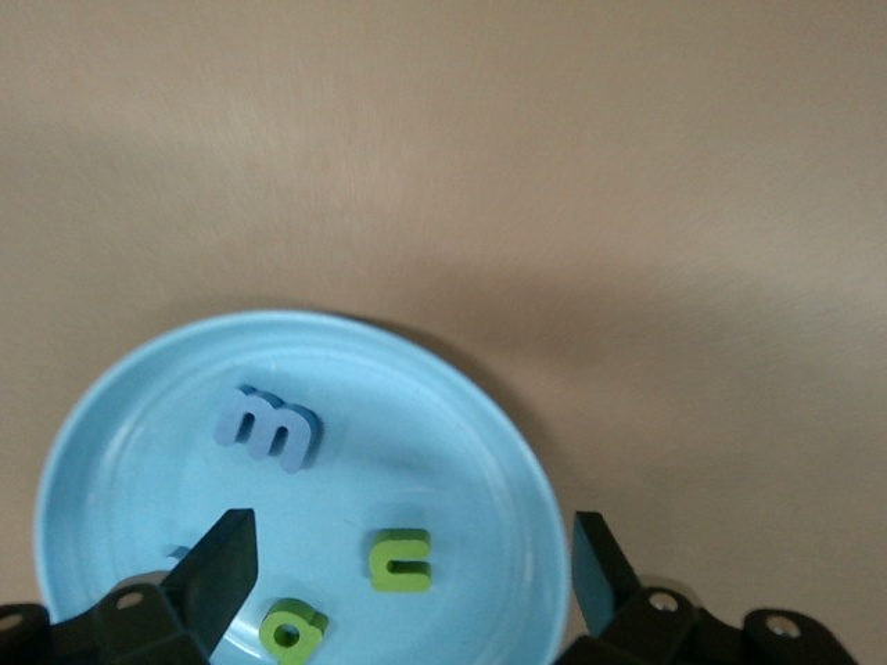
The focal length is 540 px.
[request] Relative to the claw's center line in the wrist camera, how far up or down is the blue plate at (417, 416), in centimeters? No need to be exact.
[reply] up by 3 centimetres
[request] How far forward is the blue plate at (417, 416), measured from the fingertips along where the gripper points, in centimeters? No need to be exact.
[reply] approx. 4 centimetres
